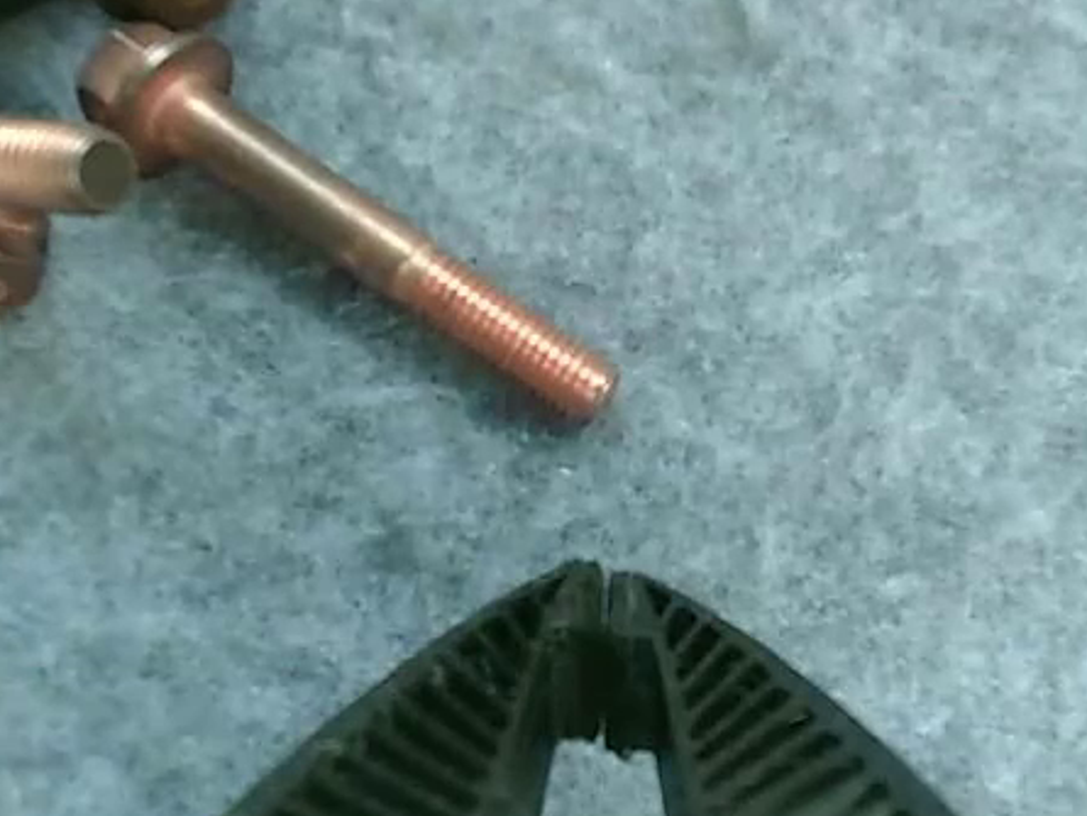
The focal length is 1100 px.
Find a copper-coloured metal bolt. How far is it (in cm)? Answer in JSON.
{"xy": [155, 84], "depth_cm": 13.3}
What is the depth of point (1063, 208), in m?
0.146
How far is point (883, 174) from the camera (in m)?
0.146
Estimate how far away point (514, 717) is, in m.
0.100
